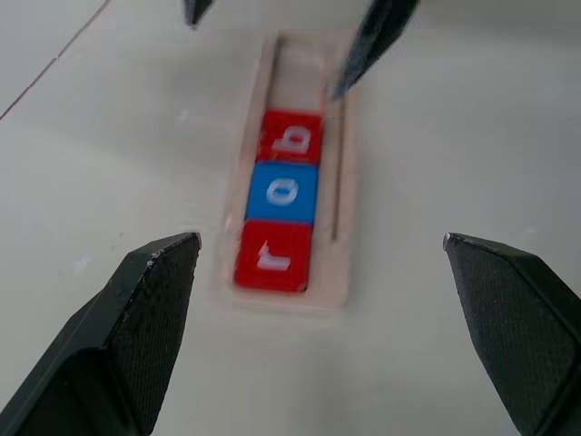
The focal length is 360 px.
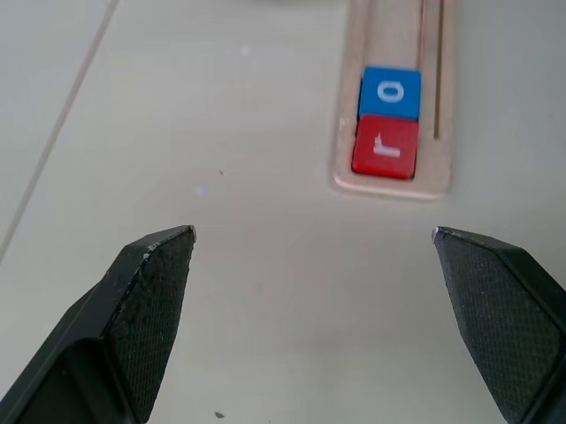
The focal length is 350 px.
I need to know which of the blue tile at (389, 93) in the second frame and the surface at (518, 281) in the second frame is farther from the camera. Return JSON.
{"estimate": "blue tile at (389, 93) in the second frame"}

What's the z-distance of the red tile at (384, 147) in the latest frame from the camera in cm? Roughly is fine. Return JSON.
{"estimate_cm": 17}

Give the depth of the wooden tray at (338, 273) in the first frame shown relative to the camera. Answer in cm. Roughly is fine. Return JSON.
{"estimate_cm": 16}

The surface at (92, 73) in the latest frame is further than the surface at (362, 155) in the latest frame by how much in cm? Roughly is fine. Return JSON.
{"estimate_cm": 4}

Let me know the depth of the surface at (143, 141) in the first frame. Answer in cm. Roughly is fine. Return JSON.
{"estimate_cm": 20}

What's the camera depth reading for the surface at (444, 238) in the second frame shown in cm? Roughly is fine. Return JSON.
{"estimate_cm": 10}

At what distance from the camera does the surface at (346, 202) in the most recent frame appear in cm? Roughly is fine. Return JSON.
{"estimate_cm": 17}

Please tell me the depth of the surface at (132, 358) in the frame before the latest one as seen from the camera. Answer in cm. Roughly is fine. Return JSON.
{"estimate_cm": 6}

